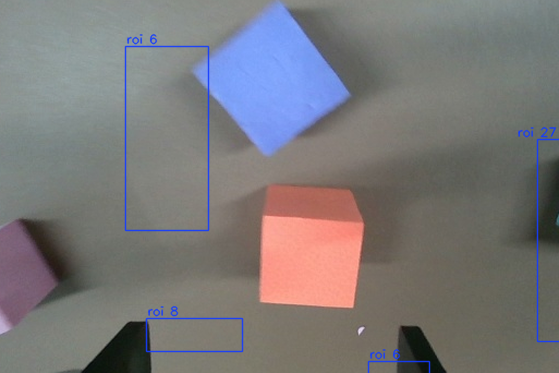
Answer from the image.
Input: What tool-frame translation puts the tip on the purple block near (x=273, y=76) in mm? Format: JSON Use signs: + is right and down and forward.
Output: {"right_mm": -5, "down_mm": -115, "forward_mm": 68}
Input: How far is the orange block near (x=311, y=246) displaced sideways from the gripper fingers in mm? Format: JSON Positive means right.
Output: {"right_mm": 16}
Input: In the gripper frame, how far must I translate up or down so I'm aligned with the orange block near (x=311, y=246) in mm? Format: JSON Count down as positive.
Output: {"down_mm": -19}
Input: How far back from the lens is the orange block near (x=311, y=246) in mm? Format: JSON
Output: {"answer_mm": 251}
